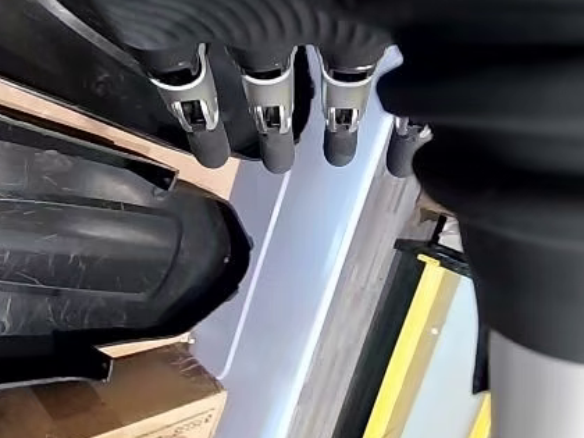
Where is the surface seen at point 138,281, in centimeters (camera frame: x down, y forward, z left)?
(4.8, 32.8, 11.6)

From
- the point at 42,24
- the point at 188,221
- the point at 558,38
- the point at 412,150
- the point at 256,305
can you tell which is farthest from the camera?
the point at 256,305

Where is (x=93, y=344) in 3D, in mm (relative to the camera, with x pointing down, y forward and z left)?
(88, 302, 139)

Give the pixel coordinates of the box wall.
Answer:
[155,410]

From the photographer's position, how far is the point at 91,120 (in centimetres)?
29.1

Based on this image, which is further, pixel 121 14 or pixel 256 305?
pixel 256 305

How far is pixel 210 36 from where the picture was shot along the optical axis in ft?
0.32

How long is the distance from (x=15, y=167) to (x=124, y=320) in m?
0.13

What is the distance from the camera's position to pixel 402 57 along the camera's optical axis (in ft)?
0.22

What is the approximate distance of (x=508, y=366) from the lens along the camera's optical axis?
0.07 m

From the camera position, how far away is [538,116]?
0.162 feet

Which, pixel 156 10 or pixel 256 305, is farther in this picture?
pixel 256 305

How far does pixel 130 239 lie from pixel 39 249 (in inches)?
2.38

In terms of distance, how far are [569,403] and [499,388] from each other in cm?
1.0

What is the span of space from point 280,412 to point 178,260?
6.84 inches

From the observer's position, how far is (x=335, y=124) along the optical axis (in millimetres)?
162

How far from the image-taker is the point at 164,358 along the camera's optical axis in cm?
40.2

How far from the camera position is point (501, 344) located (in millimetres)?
65
